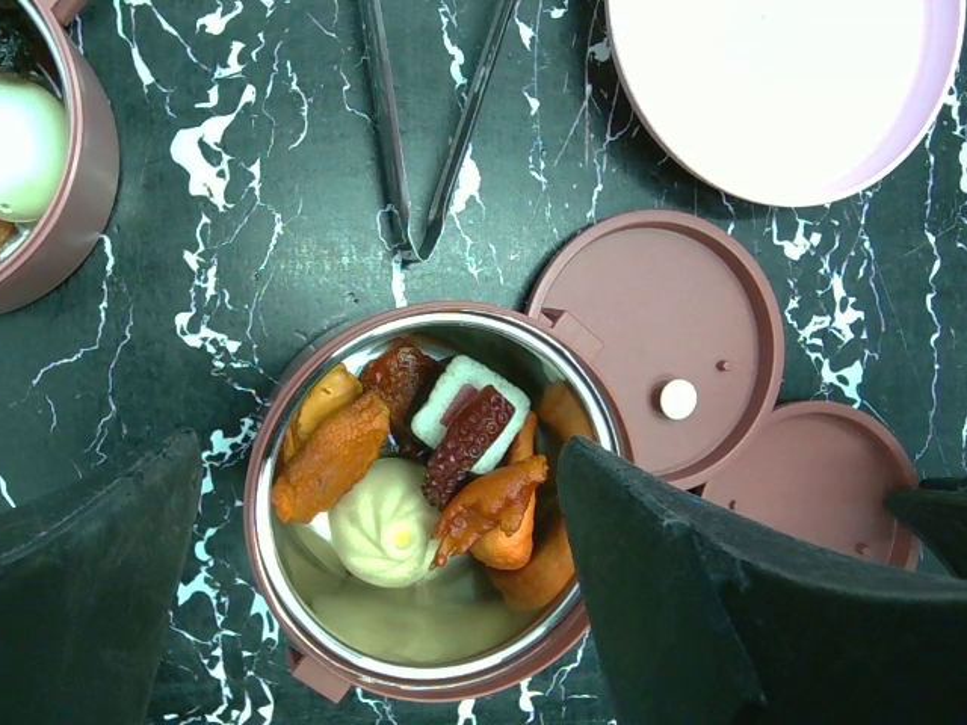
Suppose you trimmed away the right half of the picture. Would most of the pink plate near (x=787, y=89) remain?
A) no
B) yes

A

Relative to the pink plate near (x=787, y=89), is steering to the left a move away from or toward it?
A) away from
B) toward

A

